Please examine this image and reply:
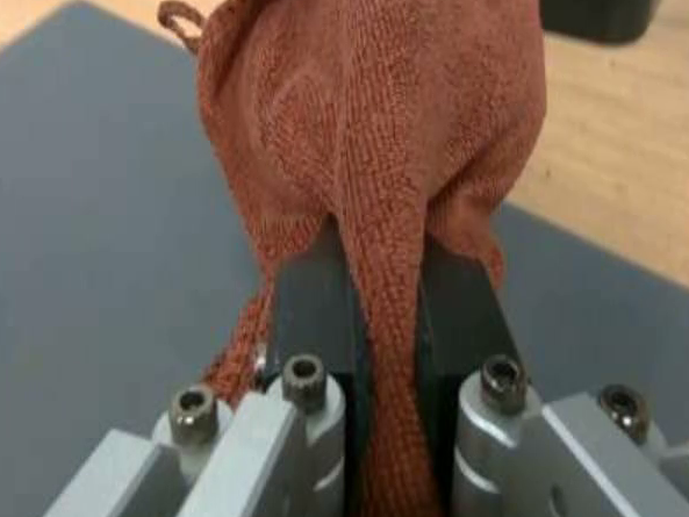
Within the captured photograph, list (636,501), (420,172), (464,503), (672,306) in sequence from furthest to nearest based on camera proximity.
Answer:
(672,306) > (420,172) > (464,503) > (636,501)

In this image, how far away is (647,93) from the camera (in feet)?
1.001

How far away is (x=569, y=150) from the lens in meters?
0.287

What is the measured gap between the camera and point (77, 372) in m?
0.247

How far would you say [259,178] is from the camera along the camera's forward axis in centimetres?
15.5

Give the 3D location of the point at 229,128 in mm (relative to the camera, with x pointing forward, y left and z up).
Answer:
(166, 34, 29)

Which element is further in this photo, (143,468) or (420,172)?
(420,172)

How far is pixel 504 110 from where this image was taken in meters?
0.144

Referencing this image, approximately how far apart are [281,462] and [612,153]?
258 millimetres

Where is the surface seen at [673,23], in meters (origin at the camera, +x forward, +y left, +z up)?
(0.337, -0.194, 0.104)

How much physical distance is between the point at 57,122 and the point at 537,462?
0.374 meters

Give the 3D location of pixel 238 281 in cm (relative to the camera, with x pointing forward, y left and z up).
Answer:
(26.4, 5.0, -0.8)

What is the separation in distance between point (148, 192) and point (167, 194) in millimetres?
12

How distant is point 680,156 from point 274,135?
8.71 inches

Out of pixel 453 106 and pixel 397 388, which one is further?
pixel 453 106

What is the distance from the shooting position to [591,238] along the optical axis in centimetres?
25.3

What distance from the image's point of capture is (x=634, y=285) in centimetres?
23.6

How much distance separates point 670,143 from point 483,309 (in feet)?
0.745

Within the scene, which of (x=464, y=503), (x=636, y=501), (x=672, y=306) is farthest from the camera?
(x=672, y=306)

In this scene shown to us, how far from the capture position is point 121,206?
30.7 centimetres

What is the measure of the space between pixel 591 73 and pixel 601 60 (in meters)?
0.012

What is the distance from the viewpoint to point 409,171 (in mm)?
119
